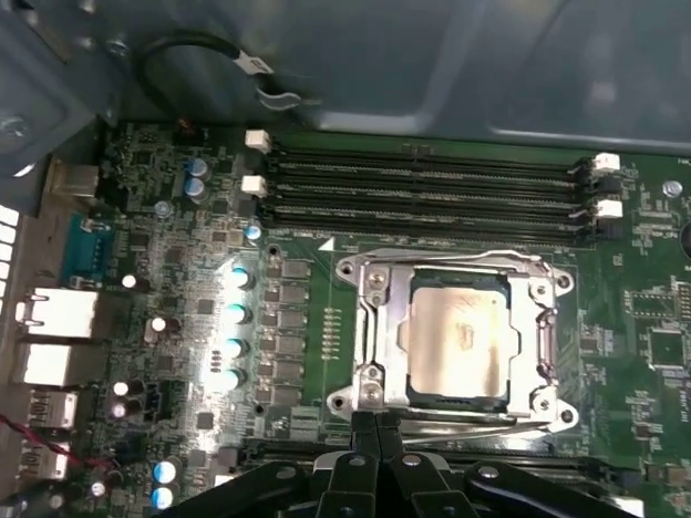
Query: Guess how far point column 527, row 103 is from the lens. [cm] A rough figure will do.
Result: 17 centimetres from the camera.
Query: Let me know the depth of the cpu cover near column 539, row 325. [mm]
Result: The cpu cover near column 539, row 325 sits about 181 millimetres away.
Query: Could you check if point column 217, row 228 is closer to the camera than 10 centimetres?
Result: no
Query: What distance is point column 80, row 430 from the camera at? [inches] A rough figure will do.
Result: Roughly 7 inches from the viewpoint.
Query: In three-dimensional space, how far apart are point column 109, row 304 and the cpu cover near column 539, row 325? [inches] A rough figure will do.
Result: They're about 7 inches apart.
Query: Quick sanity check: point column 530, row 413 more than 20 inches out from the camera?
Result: no
